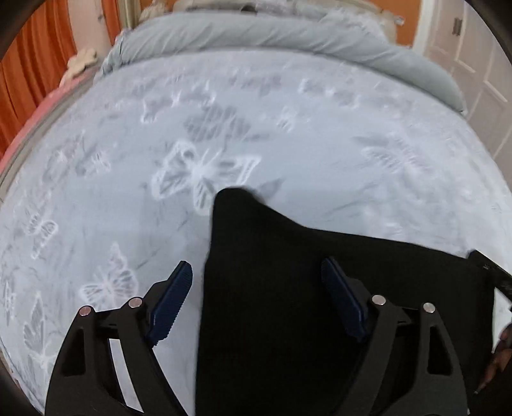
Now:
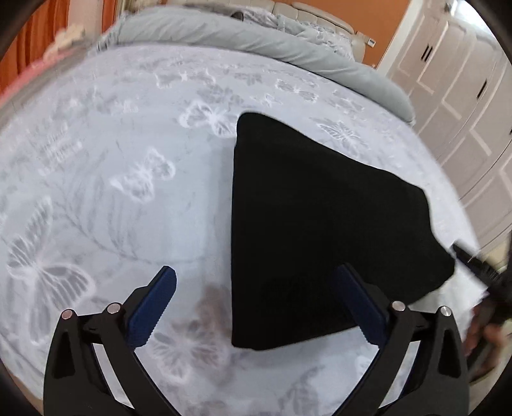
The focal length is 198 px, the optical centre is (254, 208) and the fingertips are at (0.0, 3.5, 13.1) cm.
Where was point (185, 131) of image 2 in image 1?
[154, 208]
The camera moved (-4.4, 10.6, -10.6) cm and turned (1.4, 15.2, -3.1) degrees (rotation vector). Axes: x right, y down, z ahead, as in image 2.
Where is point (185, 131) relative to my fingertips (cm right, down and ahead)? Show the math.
Match in image 1: (154, 208)
Lens distortion: noticeable, but triangulation still works here
Corrected for the turn = (154, 208) rotated by (-1.4, -15.2, 3.1) degrees = (76, 205)
Disparity in x = 76 - 185 = -109 px
Pixels from centre = 76 - 254 = -178 px
Depth = (focal length * move right - pixels from centre * move ahead) / disparity = (198 * (-4.4) - (-178) * (-10.6)) / (-109) = (-871.2 - 1886.8) / (-109) = -2758 / (-109) = 25.3 cm
Right of the camera ≈ -9.9 cm
Down from the camera ≈ -10.9 cm
Offset = (right, down, depth) - fingertips = (-9.9, -10.9, 25.3) - (0.0, 3.5, 13.1) = (-9.9, -14.4, 12.2) cm
Would the fingertips close on that exact spot? no
